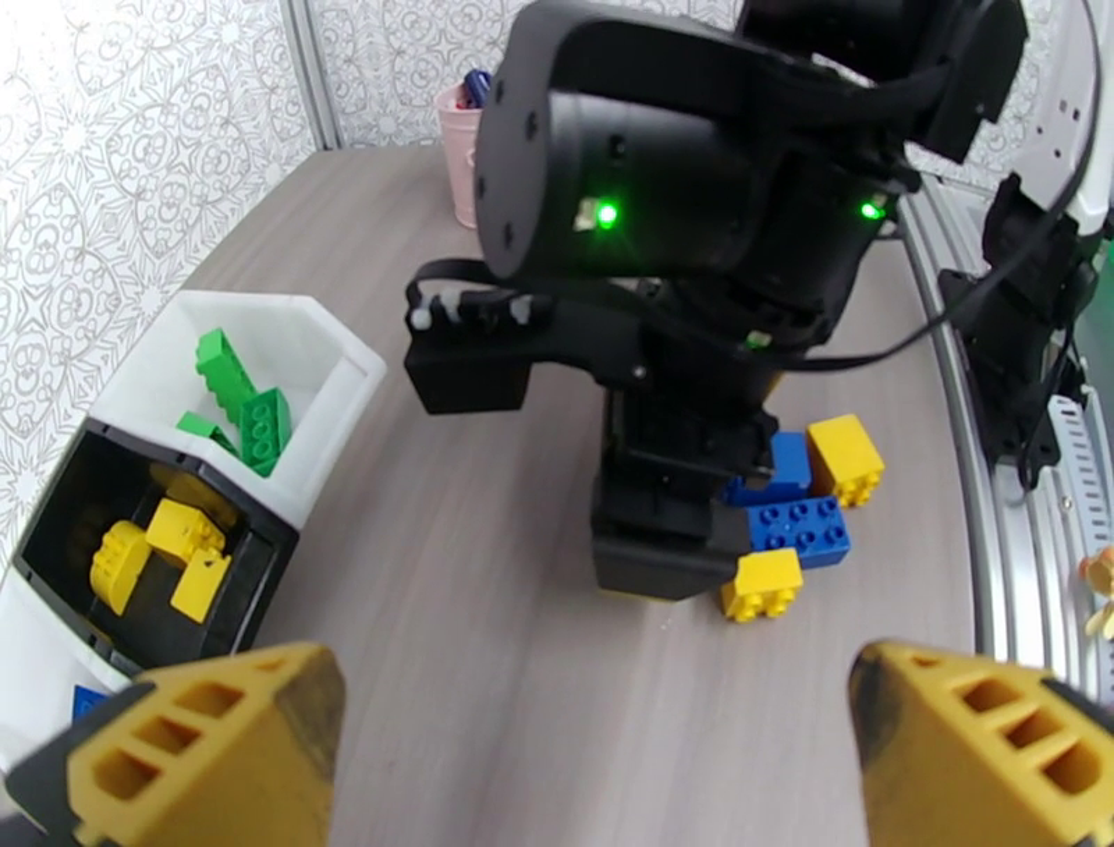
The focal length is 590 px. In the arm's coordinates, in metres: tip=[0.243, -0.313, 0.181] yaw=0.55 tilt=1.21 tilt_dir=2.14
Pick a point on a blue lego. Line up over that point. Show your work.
Blue lego: pixel (806, 524)
Where the gripper would land: (613, 775)
Gap right in the image ~ 0.101 m
Gap up in the image ~ 0.113 m
Image right, in the arm's axes = (cos(yaw), sin(yaw)) = (cos(0.55), sin(0.55)) = (0.853, 0.523)
Image up, in the arm's axes = (-sin(yaw), cos(yaw)) = (-0.523, 0.853)
Move = gap right * image right + gap up * image up = 0.101 * (0.853, 0.523) + 0.113 * (-0.523, 0.853) = (0.027, 0.149) m
Goal = tip + move = (0.243, -0.313) + (0.027, 0.149) = (0.270, -0.164) m
Distance to move = sqrt(0.027**2 + 0.149**2) = 0.151 m
Already lined up (within 0.02 m)? 0.151 >= 0.02, so no
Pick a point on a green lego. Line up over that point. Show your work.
Green lego: pixel (217, 362)
Where the gripper would land: (613, 775)
Gap right in the image ~ -0.240 m
Gap up in the image ~ 0.207 m
Image right, in the arm's axes = (cos(yaw), sin(yaw)) = (cos(0.55), sin(0.55)) = (0.853, 0.523)
Image up, in the arm's axes = (-sin(yaw), cos(yaw)) = (-0.523, 0.853)
Move = gap right * image right + gap up * image up = -0.240 * (0.853, 0.523) + 0.207 * (-0.523, 0.853) = (-0.313, 0.051) m
Goal = tip + move = (0.243, -0.313) + (-0.313, 0.051) = (-0.070, -0.262) m
Distance to move = sqrt((-0.313)**2 + 0.051**2) = 0.317 m
Already lined up (within 0.02 m)? 0.317 >= 0.02, so no
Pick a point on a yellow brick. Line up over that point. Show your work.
Yellow brick: pixel (844, 460)
Where the gripper would land: (613, 775)
Gap right in the image ~ 0.126 m
Gap up in the image ~ 0.141 m
Image right, in the arm's axes = (cos(yaw), sin(yaw)) = (cos(0.55), sin(0.55)) = (0.853, 0.523)
Image up, in the arm's axes = (-sin(yaw), cos(yaw)) = (-0.523, 0.853)
Move = gap right * image right + gap up * image up = 0.126 * (0.853, 0.523) + 0.141 * (-0.523, 0.853) = (0.034, 0.186) m
Goal = tip + move = (0.243, -0.313) + (0.034, 0.186) = (0.277, -0.127) m
Distance to move = sqrt(0.034**2 + 0.186**2) = 0.189 m
Already lined up (within 0.02 m)? 0.189 >= 0.02, so no
